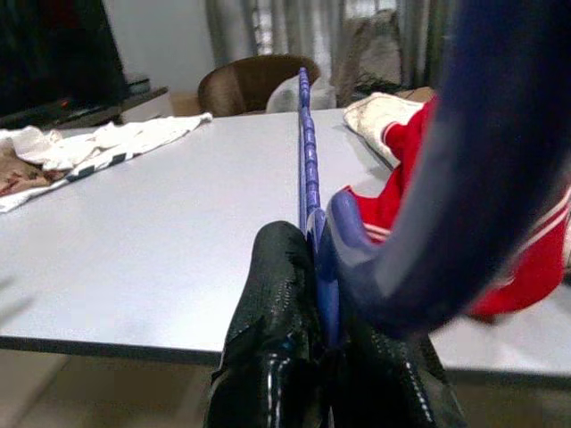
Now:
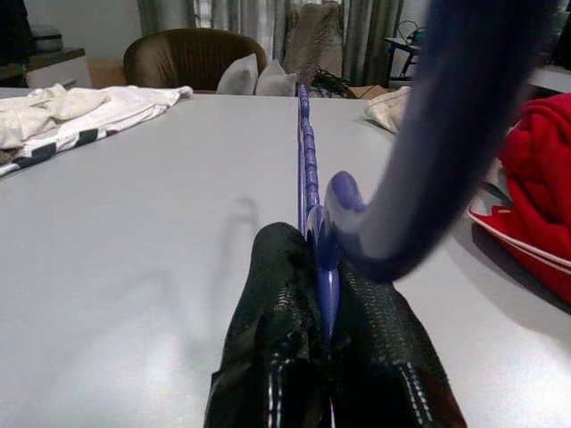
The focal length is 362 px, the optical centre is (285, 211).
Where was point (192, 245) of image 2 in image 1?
[142, 225]
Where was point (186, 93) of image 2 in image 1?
[206, 118]
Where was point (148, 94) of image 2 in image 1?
[175, 122]
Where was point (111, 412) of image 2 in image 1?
[50, 304]
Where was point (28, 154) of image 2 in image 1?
[76, 173]
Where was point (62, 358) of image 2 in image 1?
[40, 281]
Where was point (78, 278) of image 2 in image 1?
[68, 244]
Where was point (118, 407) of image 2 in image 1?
[54, 303]
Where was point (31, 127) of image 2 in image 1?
[83, 155]
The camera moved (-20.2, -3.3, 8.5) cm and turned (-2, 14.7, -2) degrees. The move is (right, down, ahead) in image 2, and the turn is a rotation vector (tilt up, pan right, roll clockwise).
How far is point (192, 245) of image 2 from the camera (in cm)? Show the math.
Match in image 1: (142, 225)
Lens distortion: small
Corrected for the turn = (142, 225) rotated by (2, -14.7, 2) degrees = (19, 206)
Shift in x = 19 − 192 = -173 px
Pixels from centre = 19 − 285 = -266 px
Depth = (focal length × move right − pixels from centre × move ahead) ÷ shift = (362 × (-20.2) − (-266) × 8.5) ÷ (-173) = (-7312.4 − (-2261)) ÷ (-173) = -5051.4 ÷ (-173) = 29.2 cm
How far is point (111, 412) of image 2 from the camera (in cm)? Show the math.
Match in image 1: (50, 304)
Lens distortion: small
Corrected for the turn = (50, 304) rotated by (2, -14.7, 2) degrees = (-113, 300)
Shift in x = -113 − 111 = -224 px
Pixels from centre = -113 − 285 = -398 px
Depth = (focal length × move right − pixels from centre × move ahead) ÷ shift = (362 × (-20.2) − (-398) × 8.5) ÷ (-224) = (-7312.4 − (-3383)) ÷ (-224) = -3929.4 ÷ (-224) = 17.5 cm
